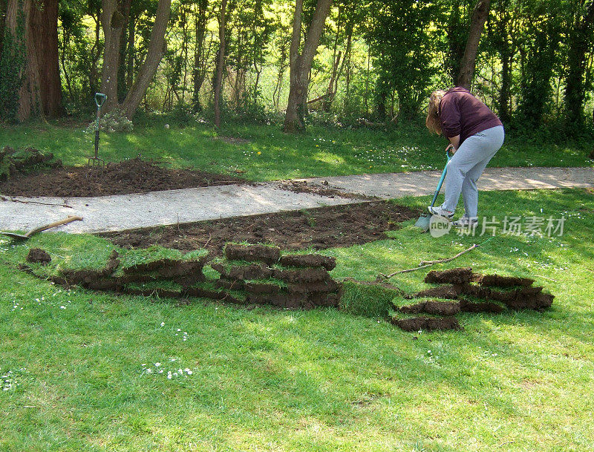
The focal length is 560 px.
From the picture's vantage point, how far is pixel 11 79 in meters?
13.4

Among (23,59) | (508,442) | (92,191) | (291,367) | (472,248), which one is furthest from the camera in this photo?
(23,59)

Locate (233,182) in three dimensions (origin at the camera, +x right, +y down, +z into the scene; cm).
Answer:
(-106, -72, 934)

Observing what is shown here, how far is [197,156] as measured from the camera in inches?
447

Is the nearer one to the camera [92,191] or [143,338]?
[143,338]

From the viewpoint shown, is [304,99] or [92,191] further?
[304,99]

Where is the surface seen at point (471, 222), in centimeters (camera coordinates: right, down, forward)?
(227, -5, 731)

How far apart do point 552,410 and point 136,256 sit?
3.37 meters

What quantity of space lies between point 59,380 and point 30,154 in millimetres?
6578

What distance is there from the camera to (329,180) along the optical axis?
1012 cm

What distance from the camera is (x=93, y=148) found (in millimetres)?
11305

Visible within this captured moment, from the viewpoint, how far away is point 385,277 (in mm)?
5379

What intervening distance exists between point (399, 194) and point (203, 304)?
528 cm

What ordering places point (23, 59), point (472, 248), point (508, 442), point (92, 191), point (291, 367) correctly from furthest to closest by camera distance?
point (23, 59) → point (92, 191) → point (472, 248) → point (291, 367) → point (508, 442)

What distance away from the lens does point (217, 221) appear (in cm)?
703

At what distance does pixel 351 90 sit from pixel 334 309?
13.1 meters

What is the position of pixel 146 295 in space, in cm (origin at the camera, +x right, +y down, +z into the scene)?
(-129, 60, 483)

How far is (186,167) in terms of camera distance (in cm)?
1034

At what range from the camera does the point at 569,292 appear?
217 inches

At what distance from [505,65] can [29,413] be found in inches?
643

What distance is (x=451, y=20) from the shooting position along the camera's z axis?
1572 cm

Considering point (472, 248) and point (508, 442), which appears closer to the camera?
point (508, 442)

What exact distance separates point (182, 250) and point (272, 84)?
14.3 metres
